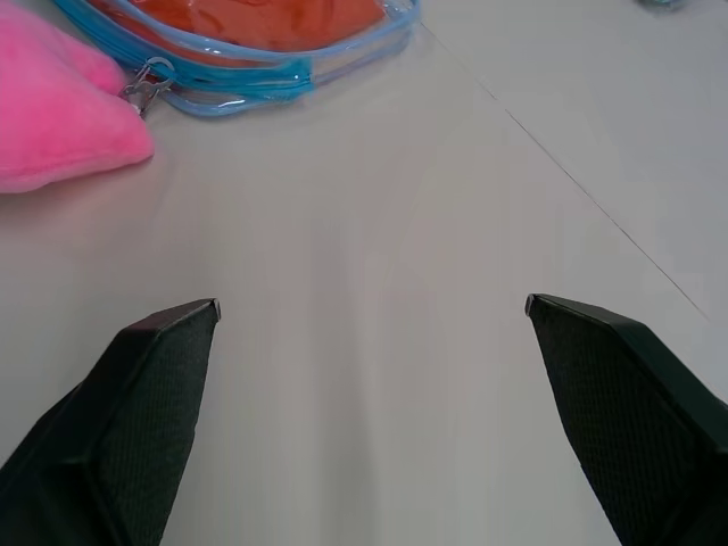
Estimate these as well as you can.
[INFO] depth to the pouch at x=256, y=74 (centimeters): 23.8
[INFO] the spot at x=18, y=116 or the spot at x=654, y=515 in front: spot at x=654, y=515
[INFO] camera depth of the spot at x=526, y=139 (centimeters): 28.9
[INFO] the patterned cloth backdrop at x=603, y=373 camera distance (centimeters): no patterned cloth backdrop in this image
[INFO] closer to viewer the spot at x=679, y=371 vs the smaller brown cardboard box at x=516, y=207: not in this picture
